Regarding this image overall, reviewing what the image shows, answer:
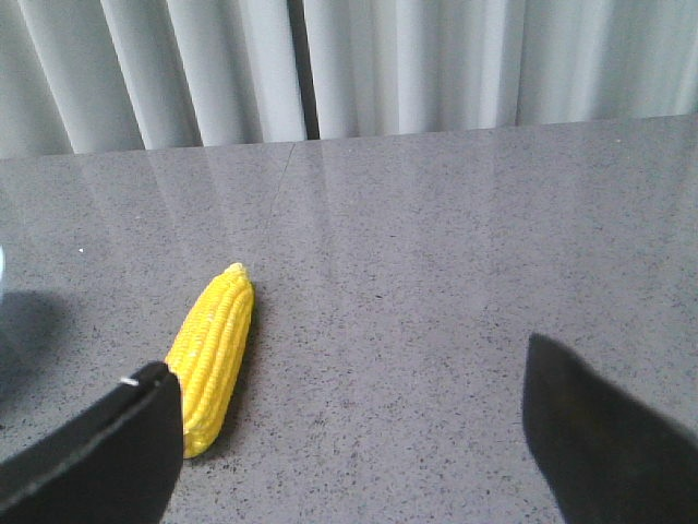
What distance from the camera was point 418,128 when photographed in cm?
76.2

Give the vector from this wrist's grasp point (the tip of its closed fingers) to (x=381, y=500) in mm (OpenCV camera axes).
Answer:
(17, 112, 194)

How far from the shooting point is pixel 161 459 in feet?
0.342

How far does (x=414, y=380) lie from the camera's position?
1.252 feet

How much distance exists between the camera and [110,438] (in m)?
0.086

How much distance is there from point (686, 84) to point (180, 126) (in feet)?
2.270

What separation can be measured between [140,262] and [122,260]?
0.068 ft

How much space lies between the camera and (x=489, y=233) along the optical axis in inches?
20.80

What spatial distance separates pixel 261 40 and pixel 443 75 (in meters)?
0.247

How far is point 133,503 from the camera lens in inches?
3.67

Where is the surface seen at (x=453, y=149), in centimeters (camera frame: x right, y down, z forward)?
(14.0, -13.0, 69.8)

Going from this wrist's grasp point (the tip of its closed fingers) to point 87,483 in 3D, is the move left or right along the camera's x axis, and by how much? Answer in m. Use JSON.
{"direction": "left", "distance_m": 0.041}

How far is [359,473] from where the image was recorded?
32.5 centimetres

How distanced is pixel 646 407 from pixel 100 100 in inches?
32.60

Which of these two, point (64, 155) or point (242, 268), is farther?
point (64, 155)

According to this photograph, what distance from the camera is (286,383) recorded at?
1.277 ft

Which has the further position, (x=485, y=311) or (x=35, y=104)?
(x=35, y=104)

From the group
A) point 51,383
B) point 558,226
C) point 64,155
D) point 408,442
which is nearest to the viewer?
point 408,442

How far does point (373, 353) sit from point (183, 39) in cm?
51.9

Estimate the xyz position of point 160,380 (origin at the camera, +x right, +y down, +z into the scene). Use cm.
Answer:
(-3.6, 2.5, 10.4)

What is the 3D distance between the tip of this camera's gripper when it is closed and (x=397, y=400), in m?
0.264

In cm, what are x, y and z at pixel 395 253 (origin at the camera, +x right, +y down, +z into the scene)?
(4.8, 0.4, 51.3)

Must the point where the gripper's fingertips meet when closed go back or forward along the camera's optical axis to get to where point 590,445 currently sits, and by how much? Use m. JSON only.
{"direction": "back", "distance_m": 0.026}

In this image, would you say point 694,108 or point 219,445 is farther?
point 694,108

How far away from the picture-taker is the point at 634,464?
0.254 feet

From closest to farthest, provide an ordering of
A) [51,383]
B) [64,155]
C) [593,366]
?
1. [593,366]
2. [51,383]
3. [64,155]
